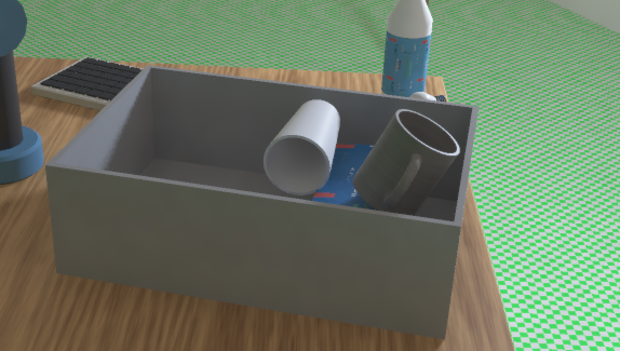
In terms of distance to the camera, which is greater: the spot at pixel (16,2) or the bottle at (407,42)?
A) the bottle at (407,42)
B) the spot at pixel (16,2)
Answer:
A
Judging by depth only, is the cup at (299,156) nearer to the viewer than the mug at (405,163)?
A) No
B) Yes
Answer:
A
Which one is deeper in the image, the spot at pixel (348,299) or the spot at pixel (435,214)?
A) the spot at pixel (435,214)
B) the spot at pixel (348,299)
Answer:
A
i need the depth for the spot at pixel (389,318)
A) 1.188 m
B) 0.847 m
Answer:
B
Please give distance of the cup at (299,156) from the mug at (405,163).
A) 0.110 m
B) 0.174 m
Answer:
B
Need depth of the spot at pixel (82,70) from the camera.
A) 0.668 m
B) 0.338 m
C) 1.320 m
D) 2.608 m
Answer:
C
